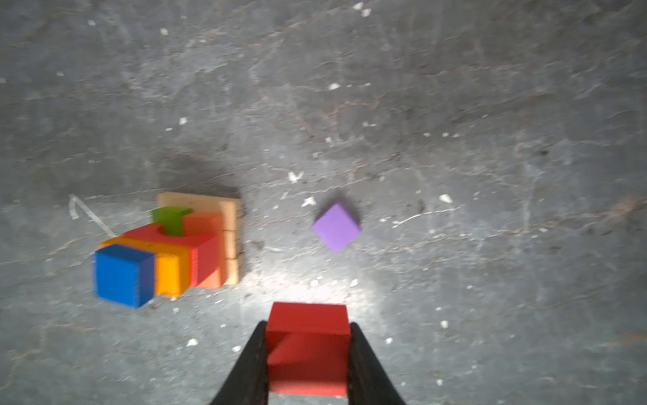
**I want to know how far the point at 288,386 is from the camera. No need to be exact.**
Maybe 9 centimetres.

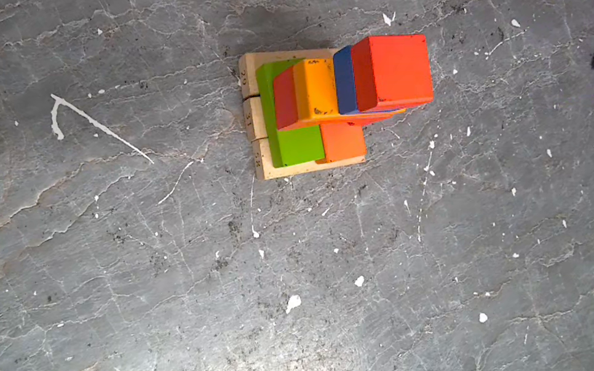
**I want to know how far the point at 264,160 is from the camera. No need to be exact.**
Maybe 26 centimetres.

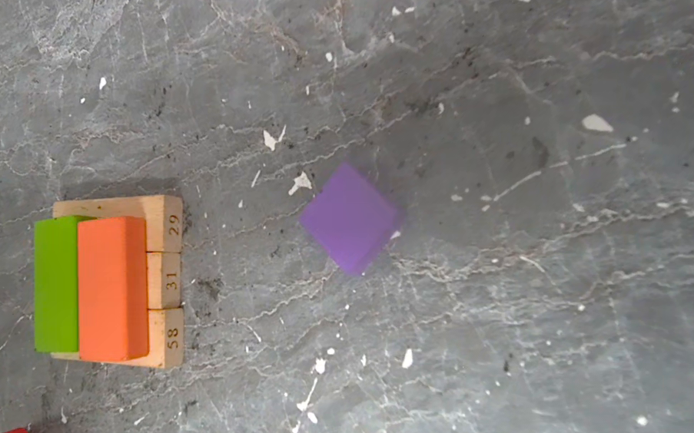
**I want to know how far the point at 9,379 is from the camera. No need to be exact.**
Maybe 28 centimetres.

